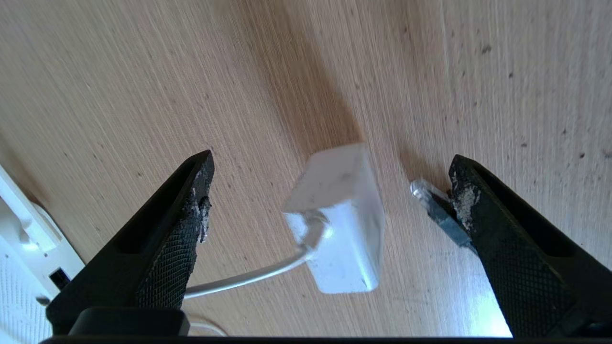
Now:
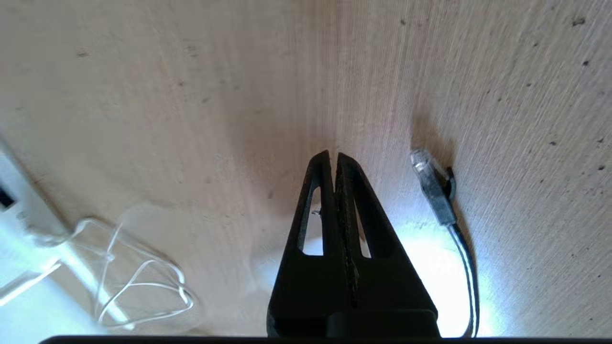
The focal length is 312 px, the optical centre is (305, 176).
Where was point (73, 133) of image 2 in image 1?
hidden
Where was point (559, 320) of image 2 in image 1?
out of view
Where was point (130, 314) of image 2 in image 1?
out of view
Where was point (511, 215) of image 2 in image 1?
hidden
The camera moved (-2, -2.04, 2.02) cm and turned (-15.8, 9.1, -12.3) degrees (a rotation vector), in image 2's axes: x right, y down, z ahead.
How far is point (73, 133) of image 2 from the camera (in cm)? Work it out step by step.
Match in image 1: hidden, so can't triangulate
Estimated depth ~ 19.5 cm
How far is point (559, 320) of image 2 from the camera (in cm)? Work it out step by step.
Match in image 1: out of view, so can't triangulate
Estimated depth ~ 19.1 cm
